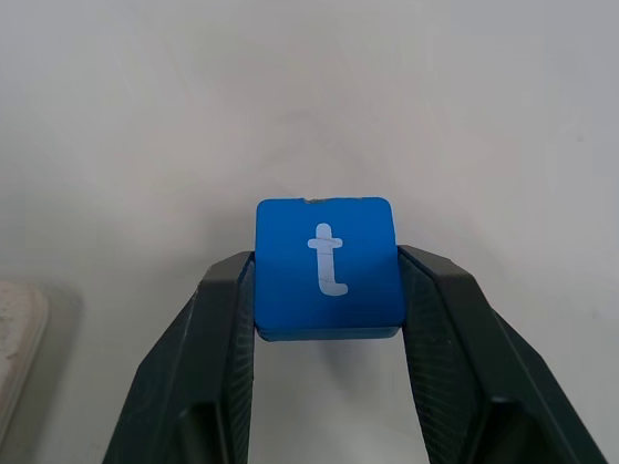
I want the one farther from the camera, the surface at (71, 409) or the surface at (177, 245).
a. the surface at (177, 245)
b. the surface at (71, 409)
a
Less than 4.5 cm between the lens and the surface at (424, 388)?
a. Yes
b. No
b
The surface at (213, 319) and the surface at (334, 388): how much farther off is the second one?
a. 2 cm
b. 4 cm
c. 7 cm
b
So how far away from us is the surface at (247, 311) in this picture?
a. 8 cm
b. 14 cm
a
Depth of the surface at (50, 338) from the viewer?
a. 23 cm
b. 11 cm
b
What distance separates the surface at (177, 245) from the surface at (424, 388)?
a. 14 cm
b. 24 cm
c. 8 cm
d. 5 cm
c
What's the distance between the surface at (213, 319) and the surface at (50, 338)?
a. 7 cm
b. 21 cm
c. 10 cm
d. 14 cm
a
